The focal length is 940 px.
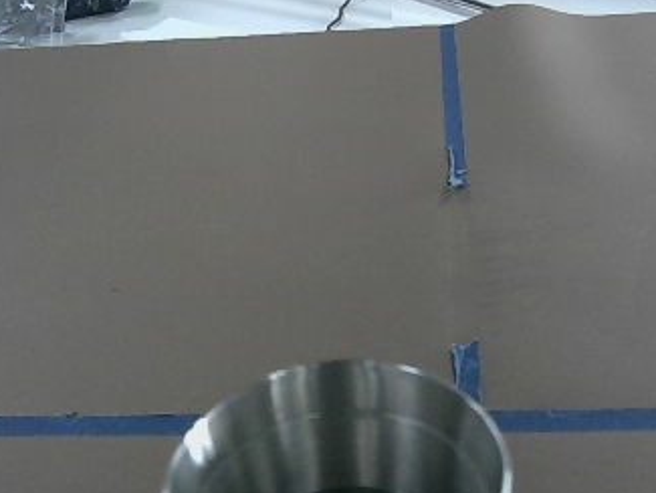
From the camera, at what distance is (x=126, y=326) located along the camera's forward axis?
0.372 m

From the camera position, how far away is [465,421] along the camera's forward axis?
140 millimetres

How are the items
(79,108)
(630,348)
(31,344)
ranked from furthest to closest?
(79,108) → (31,344) → (630,348)

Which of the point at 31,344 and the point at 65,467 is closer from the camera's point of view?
the point at 65,467

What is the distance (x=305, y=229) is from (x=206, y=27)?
62.4 centimetres

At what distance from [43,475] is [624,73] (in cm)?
39.6

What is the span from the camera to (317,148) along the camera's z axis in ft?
1.617

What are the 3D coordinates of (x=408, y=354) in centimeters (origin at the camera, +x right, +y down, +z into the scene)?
(2.9, 3.9, 33.9)

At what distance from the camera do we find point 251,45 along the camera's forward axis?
0.647 meters

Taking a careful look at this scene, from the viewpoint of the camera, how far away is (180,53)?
643 mm

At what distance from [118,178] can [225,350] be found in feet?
0.547

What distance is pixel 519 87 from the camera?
21.12 inches

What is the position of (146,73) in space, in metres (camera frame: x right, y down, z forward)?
(-0.120, -0.114, 0.617)

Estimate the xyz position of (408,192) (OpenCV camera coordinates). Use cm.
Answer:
(3.8, -2.5, 44.2)

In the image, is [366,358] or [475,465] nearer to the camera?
[475,465]

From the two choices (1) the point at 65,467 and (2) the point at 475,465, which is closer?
(2) the point at 475,465

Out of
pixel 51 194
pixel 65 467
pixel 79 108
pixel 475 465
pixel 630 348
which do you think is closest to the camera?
pixel 475 465

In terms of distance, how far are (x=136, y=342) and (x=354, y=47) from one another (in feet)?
1.066

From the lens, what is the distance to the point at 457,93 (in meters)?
0.539

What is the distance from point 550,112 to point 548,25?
0.136 meters

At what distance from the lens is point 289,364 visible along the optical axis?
1.119ft

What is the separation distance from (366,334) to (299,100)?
0.235 meters

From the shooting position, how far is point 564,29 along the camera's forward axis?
613mm
